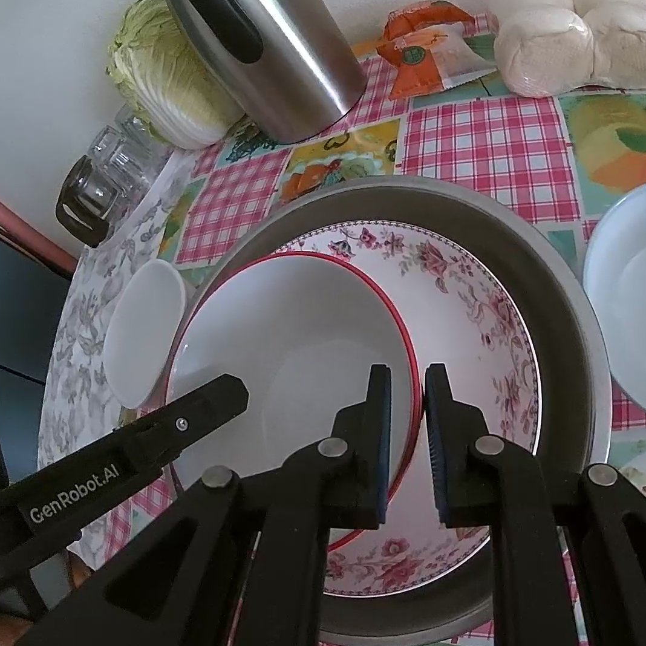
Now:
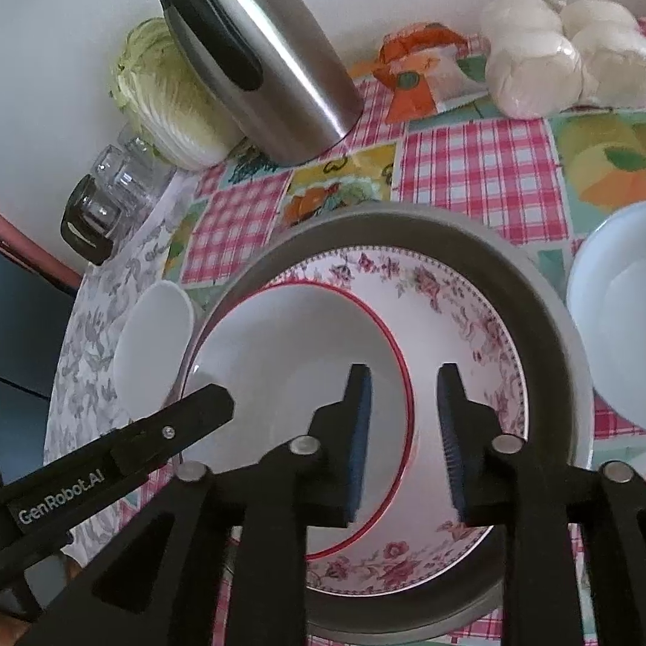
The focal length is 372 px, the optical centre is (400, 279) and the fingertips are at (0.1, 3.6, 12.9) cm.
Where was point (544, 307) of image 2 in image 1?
[560, 288]
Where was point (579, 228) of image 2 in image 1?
[591, 209]
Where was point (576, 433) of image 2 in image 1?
[593, 424]
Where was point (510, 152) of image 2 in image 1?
[519, 130]
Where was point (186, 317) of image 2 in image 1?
[178, 296]
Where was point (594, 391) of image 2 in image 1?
[612, 379]
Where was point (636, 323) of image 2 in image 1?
out of view
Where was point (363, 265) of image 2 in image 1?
[365, 241]
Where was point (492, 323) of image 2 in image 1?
[503, 304]
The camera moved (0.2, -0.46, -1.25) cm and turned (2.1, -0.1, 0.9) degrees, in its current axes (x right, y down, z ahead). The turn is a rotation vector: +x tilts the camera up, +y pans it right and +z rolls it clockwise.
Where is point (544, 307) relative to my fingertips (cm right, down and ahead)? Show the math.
Match in image 1: (560, 288)
Lens distortion: too large to triangulate
Estimated depth ≈ 15.2 cm
Right of the camera ≈ 6.2 cm
Down from the camera ≈ 1.2 cm
From the fingertips = (right, down, depth) - fingertips = (6.2, 1.2, 15.2) - (0.1, 3.6, 12.9) = (6.1, -2.4, 2.3) cm
Is that point where the fingertips would close? no
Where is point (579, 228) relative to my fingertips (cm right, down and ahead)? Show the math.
Match in image 1: (591, 209)
Lens distortion: too large to triangulate
Estimated depth ≈ 22.0 cm
Right of the camera ≈ 11.7 cm
Down from the camera ≈ -3.3 cm
From the fingertips = (right, down, depth) - fingertips = (11.7, -3.3, 22.0) - (0.1, 3.6, 12.9) = (11.6, -6.9, 9.1) cm
Is that point where the fingertips would close? no
